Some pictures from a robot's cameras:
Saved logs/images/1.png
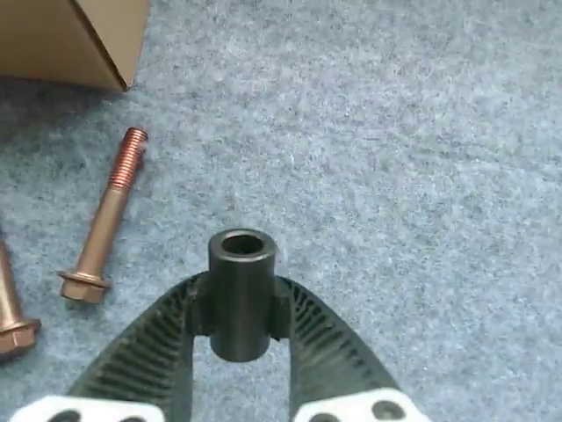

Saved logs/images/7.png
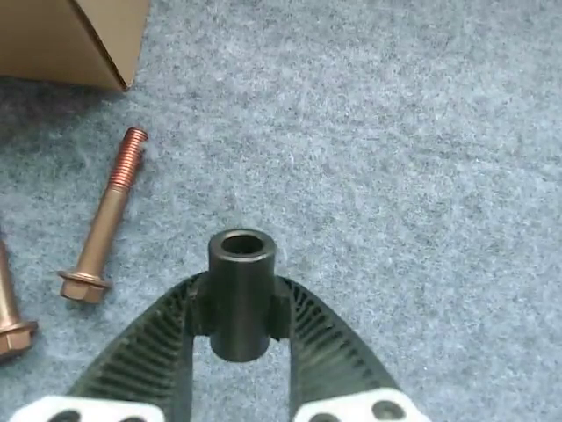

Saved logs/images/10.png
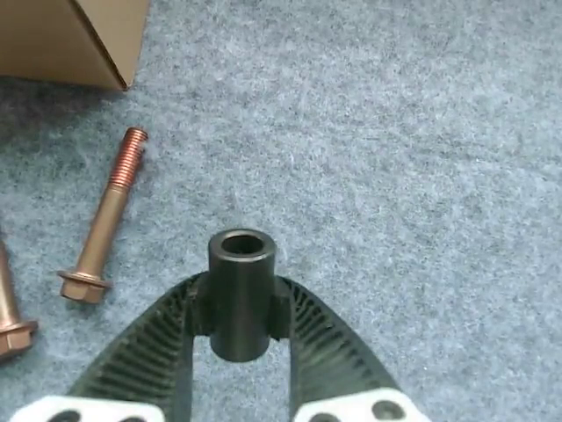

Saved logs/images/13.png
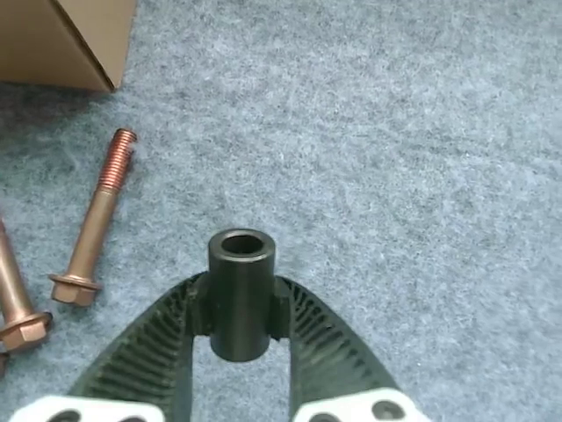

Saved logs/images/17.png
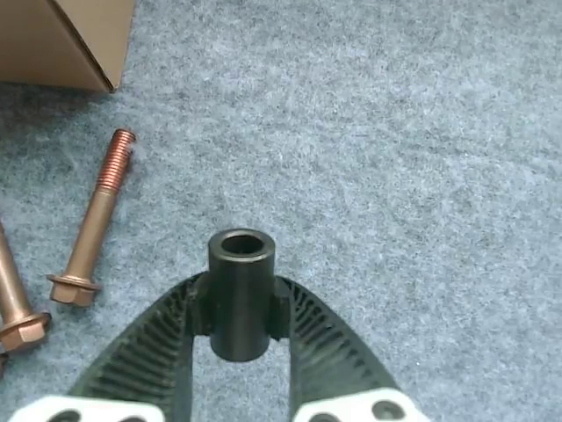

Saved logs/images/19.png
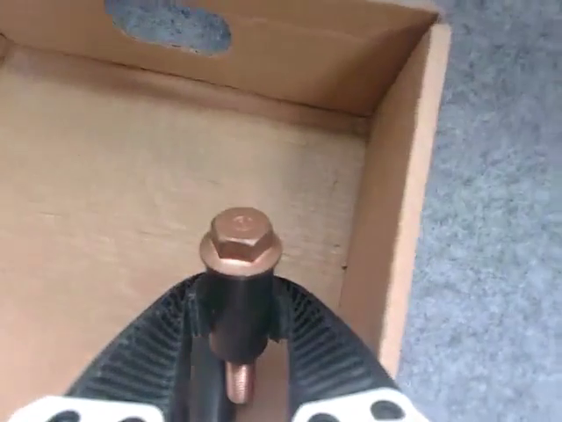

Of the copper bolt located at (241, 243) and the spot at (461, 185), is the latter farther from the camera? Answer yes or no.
yes
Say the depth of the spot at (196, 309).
108 millimeters
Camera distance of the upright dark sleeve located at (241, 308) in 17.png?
107 millimeters
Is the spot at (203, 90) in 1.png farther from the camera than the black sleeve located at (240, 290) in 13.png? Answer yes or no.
yes
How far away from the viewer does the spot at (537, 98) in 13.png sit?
196 millimeters
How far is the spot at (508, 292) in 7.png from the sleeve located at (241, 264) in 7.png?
134 millimeters
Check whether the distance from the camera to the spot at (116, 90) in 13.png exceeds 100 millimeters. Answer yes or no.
yes
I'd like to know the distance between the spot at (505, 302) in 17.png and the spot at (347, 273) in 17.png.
69 millimeters
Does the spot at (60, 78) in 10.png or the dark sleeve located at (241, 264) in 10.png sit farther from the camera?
the spot at (60, 78) in 10.png
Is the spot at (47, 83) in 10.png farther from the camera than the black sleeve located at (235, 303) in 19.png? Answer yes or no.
yes
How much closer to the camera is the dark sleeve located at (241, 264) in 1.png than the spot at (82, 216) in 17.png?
68 millimeters
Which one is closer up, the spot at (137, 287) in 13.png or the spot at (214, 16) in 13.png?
the spot at (137, 287) in 13.png
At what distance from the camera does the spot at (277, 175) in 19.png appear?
177 millimeters
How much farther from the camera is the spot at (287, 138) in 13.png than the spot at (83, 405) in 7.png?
110 millimeters
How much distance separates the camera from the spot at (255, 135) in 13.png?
182 millimeters
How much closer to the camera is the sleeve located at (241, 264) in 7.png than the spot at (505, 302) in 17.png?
72 millimeters
